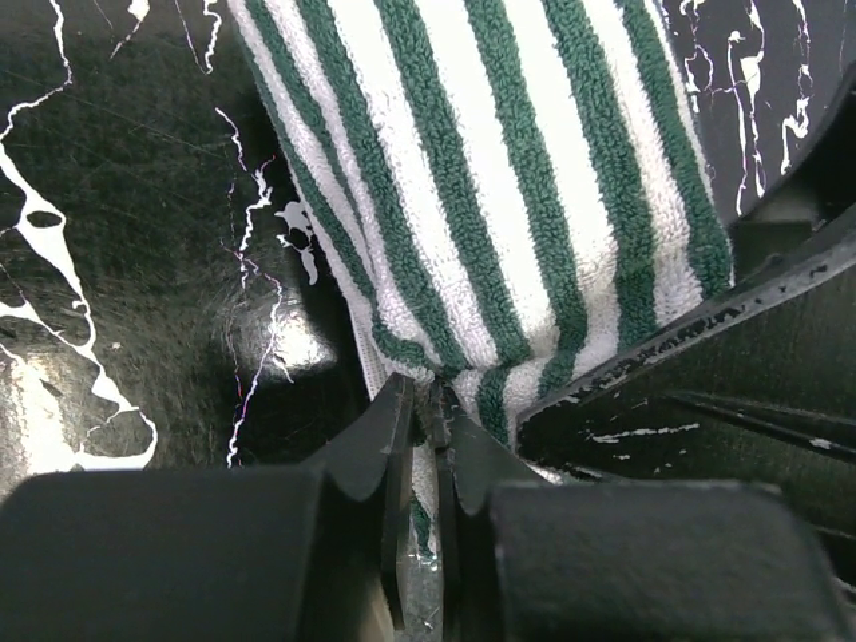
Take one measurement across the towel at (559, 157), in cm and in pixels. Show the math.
True size ~ 10.2 cm
Opposite edges: (320, 241), (690, 112)
Apparent size = sqrt((690 - 320)**2 + (241 - 112)**2) = 392 px
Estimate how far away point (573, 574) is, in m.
0.033
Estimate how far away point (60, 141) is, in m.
0.138
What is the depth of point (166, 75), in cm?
14.9
